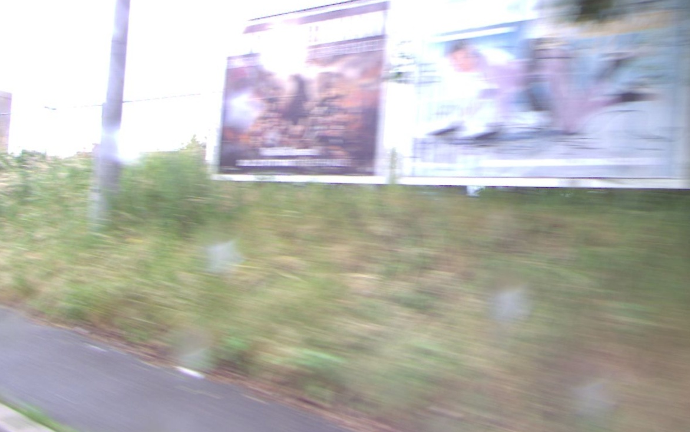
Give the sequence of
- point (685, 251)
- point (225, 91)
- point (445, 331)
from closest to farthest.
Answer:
1. point (445, 331)
2. point (685, 251)
3. point (225, 91)

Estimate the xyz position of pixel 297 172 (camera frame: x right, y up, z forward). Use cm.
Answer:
(-75, 65, 942)

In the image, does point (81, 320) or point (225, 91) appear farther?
point (225, 91)

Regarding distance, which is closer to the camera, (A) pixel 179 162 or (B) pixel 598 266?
(B) pixel 598 266

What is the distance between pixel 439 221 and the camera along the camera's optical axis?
6.87 m

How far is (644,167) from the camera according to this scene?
6.42 metres

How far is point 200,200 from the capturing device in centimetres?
830

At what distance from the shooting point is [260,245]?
761 cm

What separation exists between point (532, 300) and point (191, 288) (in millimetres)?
3404

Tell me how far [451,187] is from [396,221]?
108 centimetres

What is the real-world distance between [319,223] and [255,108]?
3661 mm

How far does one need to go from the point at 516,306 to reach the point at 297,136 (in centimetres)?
555

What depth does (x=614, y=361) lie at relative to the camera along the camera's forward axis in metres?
4.49

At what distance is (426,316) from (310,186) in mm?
4210

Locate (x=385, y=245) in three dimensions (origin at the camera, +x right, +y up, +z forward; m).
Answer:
(0.48, -0.34, 6.77)

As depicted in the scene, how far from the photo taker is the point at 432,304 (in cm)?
578

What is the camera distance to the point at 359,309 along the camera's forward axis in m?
5.86

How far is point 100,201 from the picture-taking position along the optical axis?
886 cm

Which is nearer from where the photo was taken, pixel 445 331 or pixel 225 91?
pixel 445 331

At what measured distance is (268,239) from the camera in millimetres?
7465

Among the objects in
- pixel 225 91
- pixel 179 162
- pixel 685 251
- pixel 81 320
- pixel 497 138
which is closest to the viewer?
pixel 685 251

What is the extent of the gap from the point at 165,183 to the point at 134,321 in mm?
3197

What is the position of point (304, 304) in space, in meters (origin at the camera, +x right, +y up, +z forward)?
(-0.38, -0.82, 5.66)
